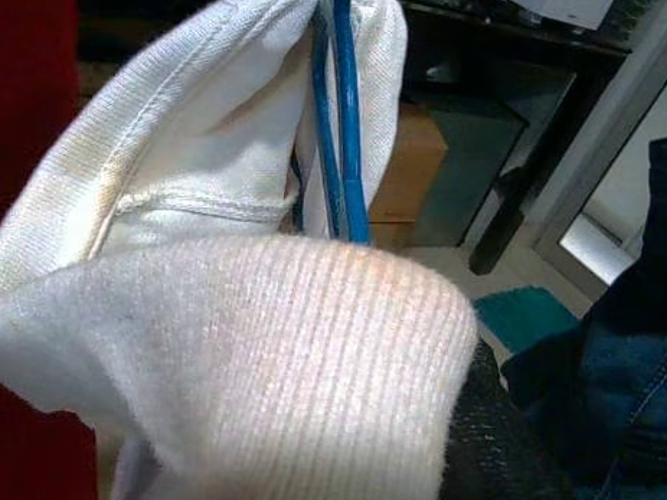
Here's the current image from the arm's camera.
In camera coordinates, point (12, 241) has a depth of 11.1 cm.
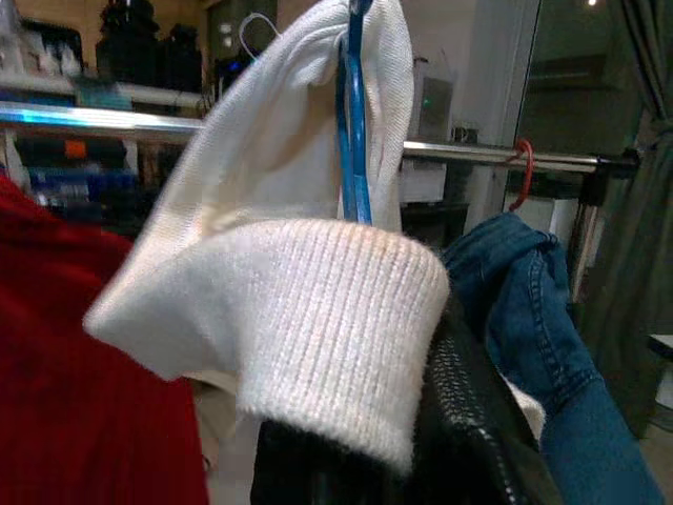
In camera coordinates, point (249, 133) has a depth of 14.4 cm.
